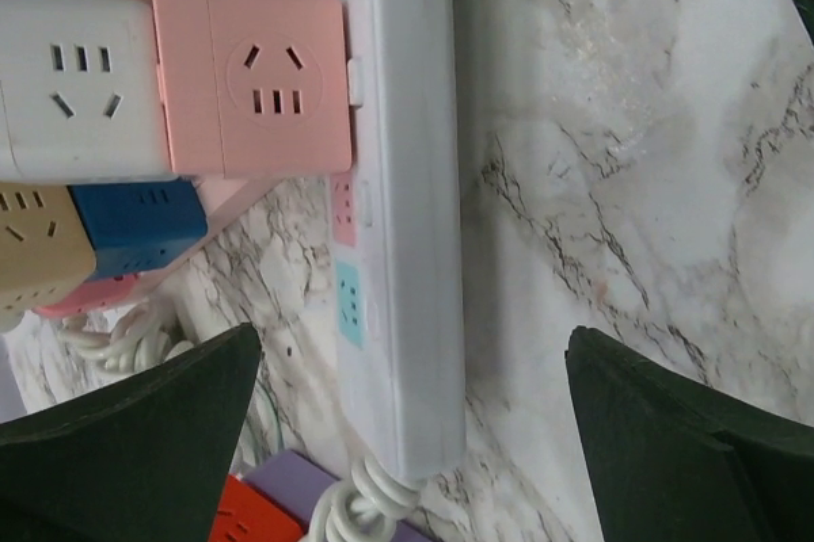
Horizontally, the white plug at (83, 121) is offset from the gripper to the left.
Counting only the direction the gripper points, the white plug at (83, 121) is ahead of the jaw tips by 6.2 centimeters.
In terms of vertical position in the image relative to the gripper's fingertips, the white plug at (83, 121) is further up.
